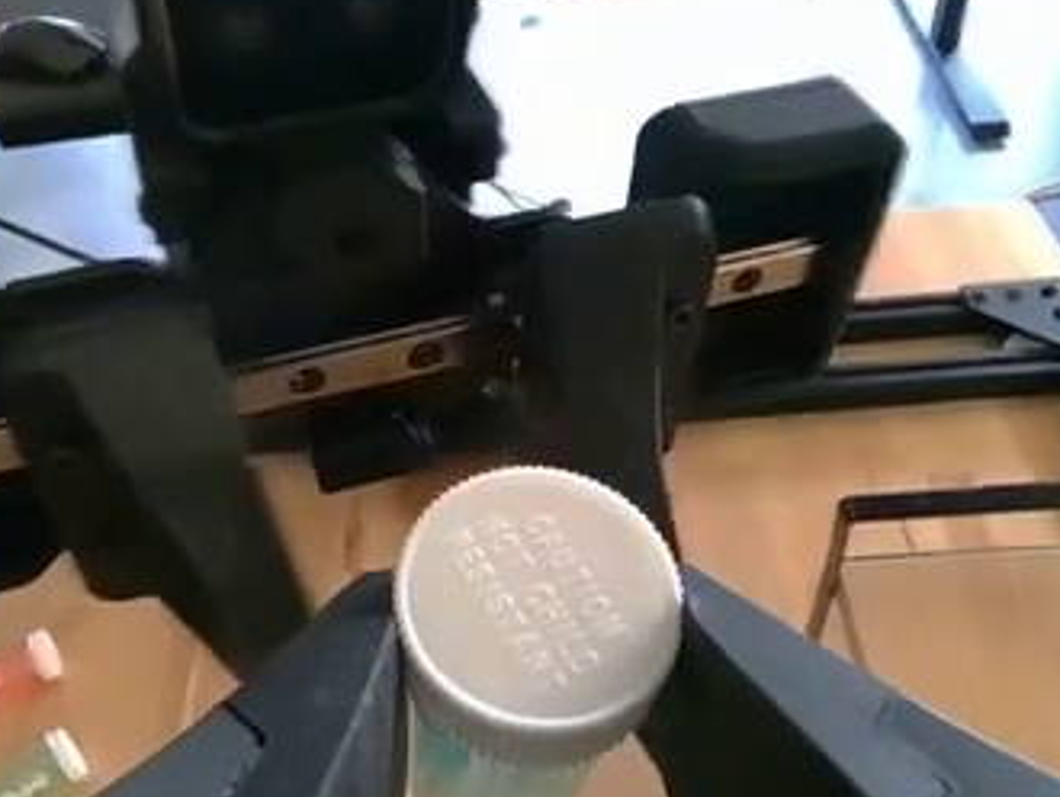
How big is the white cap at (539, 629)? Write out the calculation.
Real span ≈ 2.7 cm
Endpoints: (539, 470), (539, 763)
Span in pixels = 763 − 470 = 293 px
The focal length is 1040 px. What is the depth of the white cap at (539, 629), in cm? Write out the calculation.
Distance = focal length × real span / span in pixels = 1040 × 2.7 / 293 = 9.6 cm
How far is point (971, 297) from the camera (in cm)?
63.1
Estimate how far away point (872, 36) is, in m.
2.578
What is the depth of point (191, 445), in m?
0.140
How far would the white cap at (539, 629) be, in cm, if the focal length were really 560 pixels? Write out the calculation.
Distance = focal length × real span / span in pixels = 560 × 2.7 / 293 = 5.2 cm
